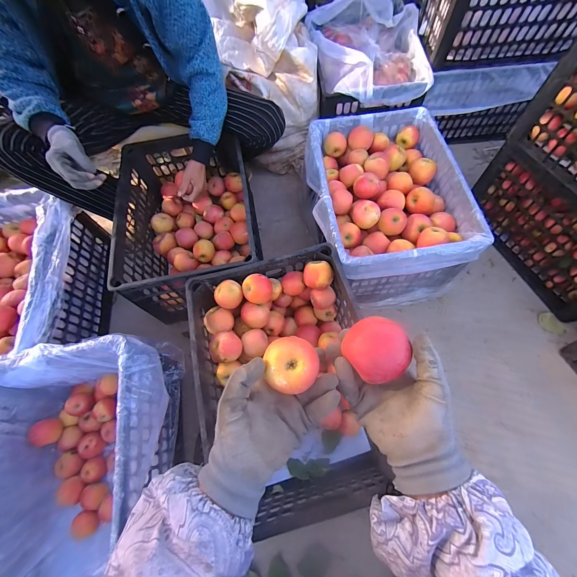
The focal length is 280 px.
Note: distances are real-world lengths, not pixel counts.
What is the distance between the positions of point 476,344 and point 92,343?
0.956 m

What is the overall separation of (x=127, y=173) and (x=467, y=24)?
1070 mm

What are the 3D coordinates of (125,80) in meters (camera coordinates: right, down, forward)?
(-0.439, -0.561, 0.747)

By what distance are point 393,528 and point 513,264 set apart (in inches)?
36.86

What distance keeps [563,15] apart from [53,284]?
154.5cm

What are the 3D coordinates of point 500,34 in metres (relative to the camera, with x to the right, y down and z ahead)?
(0.626, -0.752, 0.820)

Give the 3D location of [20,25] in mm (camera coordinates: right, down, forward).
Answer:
(-583, -571, 603)

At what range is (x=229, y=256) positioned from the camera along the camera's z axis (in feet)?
2.733

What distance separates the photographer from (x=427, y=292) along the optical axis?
2.682 ft

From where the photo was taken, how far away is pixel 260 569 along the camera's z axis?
2.022 feet

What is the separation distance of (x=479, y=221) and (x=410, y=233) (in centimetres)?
14.6

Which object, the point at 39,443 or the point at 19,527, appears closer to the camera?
the point at 19,527

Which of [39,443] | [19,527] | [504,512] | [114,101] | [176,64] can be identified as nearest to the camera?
[504,512]

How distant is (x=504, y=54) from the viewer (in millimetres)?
866

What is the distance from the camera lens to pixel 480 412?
0.703 metres

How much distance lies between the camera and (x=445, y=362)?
2.528ft

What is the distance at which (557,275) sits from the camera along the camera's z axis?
0.778 m

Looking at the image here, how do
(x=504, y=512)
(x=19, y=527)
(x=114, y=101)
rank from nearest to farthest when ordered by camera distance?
(x=504, y=512) < (x=19, y=527) < (x=114, y=101)

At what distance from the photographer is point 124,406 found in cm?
52.0

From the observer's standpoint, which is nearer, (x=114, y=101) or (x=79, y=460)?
(x=79, y=460)

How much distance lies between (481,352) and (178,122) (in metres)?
1.185

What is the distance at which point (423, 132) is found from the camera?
82.7cm

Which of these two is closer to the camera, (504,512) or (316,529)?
(504,512)
